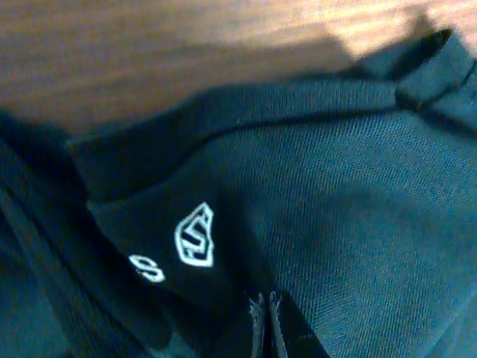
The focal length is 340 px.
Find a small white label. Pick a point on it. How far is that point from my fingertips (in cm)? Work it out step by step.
Where the fingertips would meet: pixel (264, 306), depth ~ 9.5 cm
Small white label: pixel (148, 270), depth ~ 11.3 cm
Ahead = object depth - fingertip depth = 11.3 - 9.5 = 1.8 cm
Right of the fingertips ~ -3.9 cm
Down from the fingertips ~ -0.6 cm
Total distance = sqrt(ahead**2 + right**2 + down**2) = sqrt(1.8**2 + (-3.9)**2 + (-0.6)**2) = 4.3 cm
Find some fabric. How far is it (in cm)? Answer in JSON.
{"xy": [333, 223], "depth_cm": 12.9}
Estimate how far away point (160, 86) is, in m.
0.11
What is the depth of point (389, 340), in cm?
14.2
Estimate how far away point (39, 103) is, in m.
0.10
